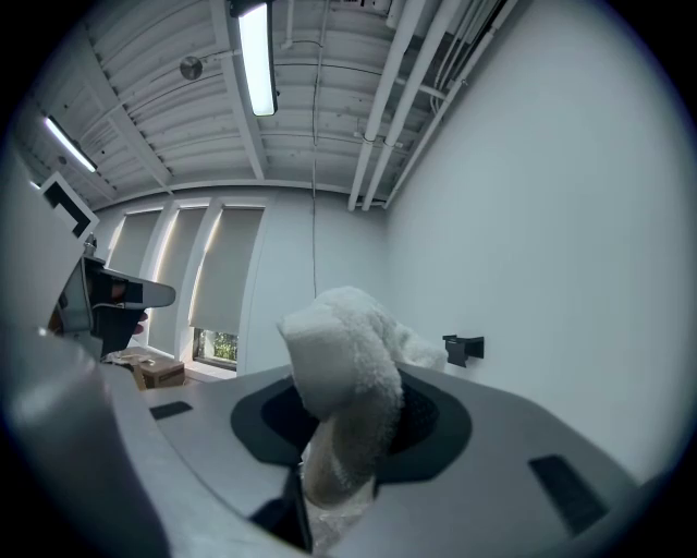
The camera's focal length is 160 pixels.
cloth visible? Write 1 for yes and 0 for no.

1

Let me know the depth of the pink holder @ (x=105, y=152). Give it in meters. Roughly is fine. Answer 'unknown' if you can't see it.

unknown

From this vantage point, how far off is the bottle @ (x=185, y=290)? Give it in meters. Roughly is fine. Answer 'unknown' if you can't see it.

unknown

